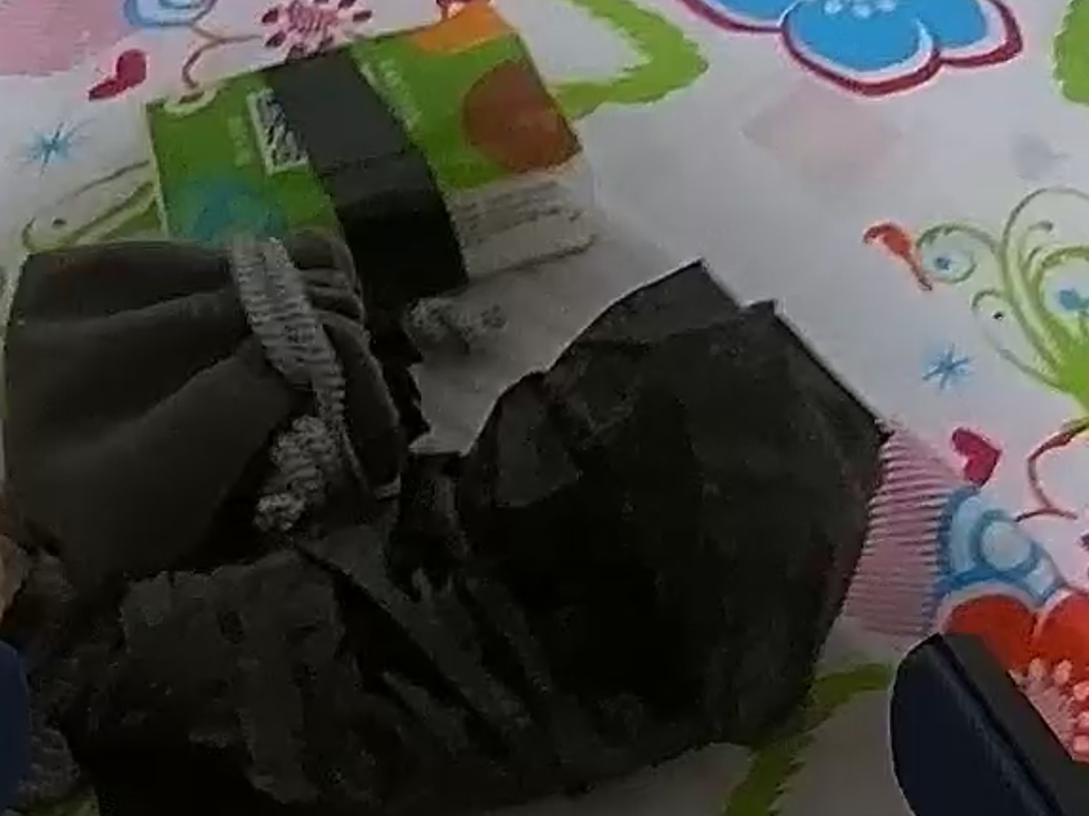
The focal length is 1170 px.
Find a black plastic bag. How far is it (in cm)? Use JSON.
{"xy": [587, 594], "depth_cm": 12.9}
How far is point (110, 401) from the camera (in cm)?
15.3
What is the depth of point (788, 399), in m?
0.125
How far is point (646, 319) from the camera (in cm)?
13.1
